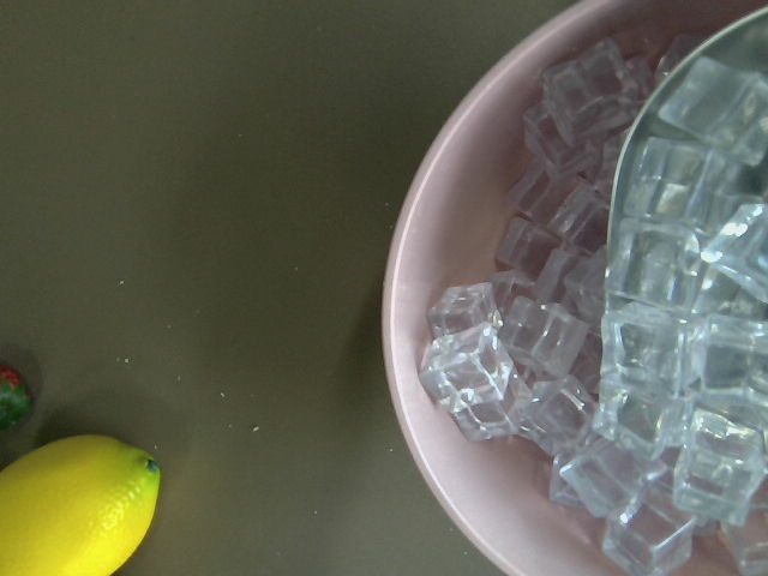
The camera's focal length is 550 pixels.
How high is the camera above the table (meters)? 0.260
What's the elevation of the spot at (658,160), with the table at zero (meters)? 0.084
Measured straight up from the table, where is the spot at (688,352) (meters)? 0.088
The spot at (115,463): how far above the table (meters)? 0.034
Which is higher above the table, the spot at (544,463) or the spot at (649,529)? spot at (649,529)
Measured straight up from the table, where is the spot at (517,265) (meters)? 0.026
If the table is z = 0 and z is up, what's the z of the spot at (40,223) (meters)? 0.000
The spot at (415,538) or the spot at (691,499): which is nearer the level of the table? spot at (415,538)
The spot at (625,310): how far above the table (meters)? 0.083
